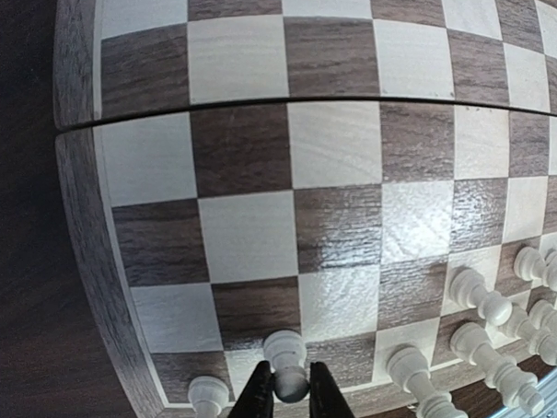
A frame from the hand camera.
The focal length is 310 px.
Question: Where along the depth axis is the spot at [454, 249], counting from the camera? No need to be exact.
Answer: Depth: 4 in.

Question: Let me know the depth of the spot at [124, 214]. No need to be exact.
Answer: Estimated at 4 in.

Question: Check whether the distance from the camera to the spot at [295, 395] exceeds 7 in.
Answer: no

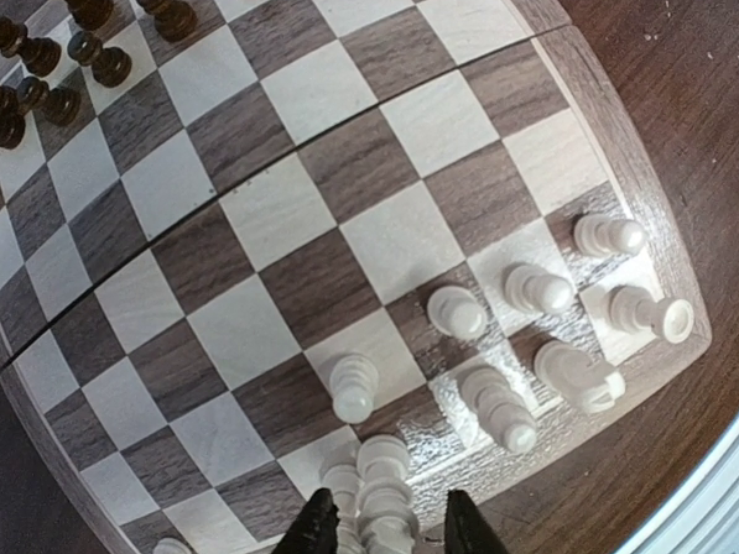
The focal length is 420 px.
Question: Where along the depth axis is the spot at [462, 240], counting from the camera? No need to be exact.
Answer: Depth: 5 in.

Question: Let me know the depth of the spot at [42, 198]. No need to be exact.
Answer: Estimated at 5 in.

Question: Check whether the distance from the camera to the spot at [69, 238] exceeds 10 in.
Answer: no

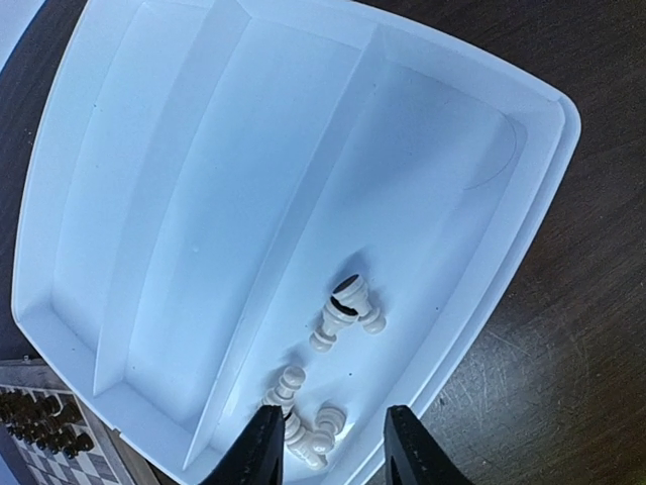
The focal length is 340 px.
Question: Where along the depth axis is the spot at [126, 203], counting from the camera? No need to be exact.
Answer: Depth: 8 in.

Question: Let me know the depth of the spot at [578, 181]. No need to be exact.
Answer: Estimated at 5 in.

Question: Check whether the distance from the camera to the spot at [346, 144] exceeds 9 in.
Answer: no

